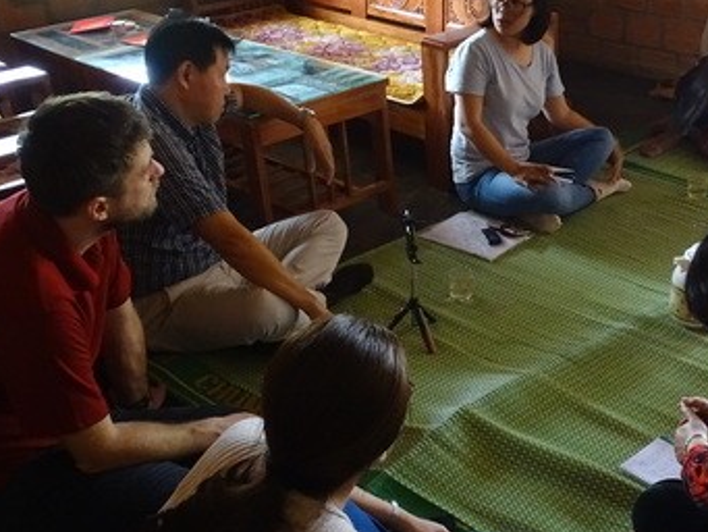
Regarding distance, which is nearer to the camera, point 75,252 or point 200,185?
point 75,252

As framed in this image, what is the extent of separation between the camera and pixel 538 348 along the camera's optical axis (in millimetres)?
2791

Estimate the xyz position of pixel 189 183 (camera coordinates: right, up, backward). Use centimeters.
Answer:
(-42, 21, -254)

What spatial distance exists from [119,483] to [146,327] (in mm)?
917

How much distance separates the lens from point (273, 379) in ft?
3.80

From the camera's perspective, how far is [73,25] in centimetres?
477

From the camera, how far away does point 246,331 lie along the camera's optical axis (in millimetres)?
2786

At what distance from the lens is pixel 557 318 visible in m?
2.94

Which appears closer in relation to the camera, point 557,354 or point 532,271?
point 557,354

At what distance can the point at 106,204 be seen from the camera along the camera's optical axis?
1.91 meters

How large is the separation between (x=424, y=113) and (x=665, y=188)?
1.07 m

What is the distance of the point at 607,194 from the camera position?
12.2 feet

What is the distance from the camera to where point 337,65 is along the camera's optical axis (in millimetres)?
3893

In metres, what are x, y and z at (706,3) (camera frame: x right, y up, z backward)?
(1.87, 1.40, -4.82)

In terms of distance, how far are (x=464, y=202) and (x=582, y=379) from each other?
1.34m

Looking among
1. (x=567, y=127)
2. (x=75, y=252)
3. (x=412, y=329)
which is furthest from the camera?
(x=567, y=127)

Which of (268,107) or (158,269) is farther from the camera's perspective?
(268,107)

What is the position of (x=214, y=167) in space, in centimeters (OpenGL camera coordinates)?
(-39, 28, -276)

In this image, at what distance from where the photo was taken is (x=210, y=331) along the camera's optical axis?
2.80 metres

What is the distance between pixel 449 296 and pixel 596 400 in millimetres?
751

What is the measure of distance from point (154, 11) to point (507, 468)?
387cm

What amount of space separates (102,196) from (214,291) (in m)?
0.93

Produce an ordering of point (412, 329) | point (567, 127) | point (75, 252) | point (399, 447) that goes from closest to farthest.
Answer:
point (75, 252)
point (399, 447)
point (412, 329)
point (567, 127)
